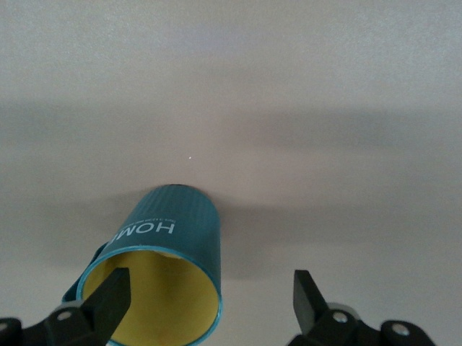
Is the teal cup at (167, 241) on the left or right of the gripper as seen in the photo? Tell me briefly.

That's left.

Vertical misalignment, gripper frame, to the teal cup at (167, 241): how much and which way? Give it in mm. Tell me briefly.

The teal cup at (167, 241) is 23 mm up.

